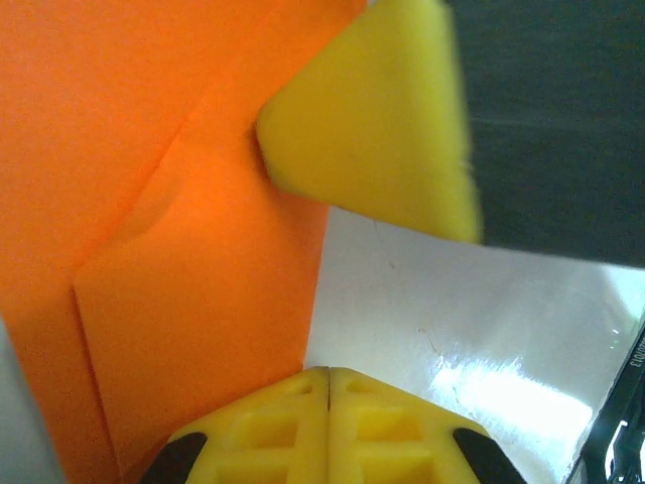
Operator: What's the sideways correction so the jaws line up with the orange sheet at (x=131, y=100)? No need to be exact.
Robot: Something like 3 cm to the left.
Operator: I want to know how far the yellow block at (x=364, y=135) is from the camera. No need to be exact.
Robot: It's 5 cm away.
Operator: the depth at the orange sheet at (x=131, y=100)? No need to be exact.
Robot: About 6 cm.
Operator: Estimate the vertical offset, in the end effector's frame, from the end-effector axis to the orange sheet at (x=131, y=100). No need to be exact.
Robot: Approximately 6 cm up.
